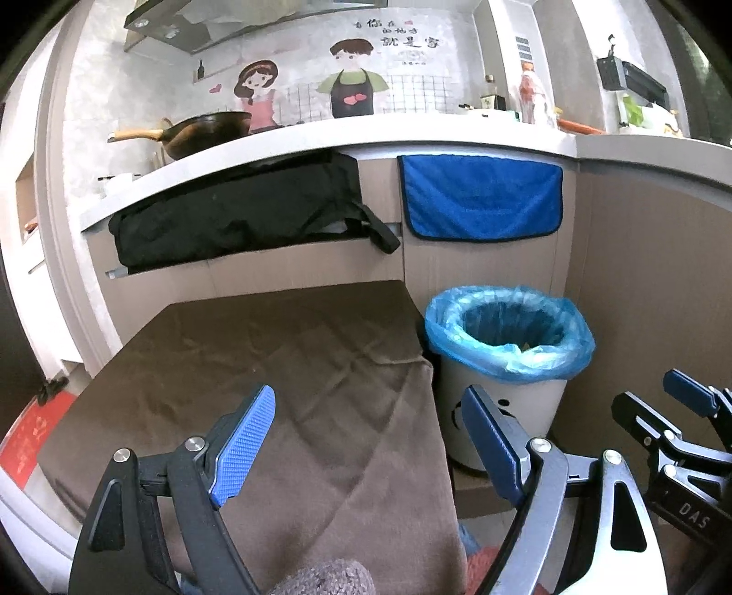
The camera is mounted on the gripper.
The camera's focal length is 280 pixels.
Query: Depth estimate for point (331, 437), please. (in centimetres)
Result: 25.0cm
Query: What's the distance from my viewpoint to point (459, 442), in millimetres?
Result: 436mm
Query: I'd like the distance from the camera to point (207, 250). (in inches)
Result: 21.3in
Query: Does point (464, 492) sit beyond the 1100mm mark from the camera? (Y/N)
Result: N
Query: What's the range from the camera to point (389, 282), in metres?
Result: 0.571m
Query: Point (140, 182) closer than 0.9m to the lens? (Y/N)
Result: Y
